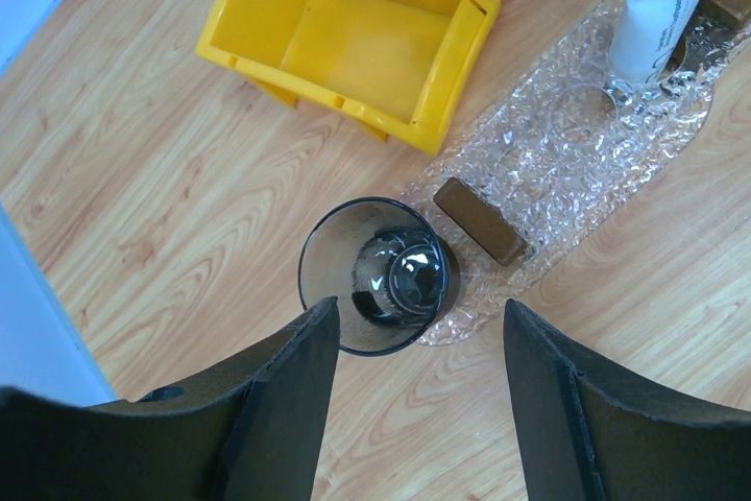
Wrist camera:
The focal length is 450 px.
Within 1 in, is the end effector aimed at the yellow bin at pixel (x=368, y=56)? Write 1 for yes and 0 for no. 0
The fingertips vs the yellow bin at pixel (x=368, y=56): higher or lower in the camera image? Lower.
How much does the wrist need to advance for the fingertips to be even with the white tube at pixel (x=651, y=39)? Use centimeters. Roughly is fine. 13 cm.
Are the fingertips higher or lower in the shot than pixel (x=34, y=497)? Higher.
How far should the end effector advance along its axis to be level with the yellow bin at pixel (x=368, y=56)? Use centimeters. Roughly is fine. 27 cm.
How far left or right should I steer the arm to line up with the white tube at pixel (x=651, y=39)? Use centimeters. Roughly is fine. Right: 11 cm.
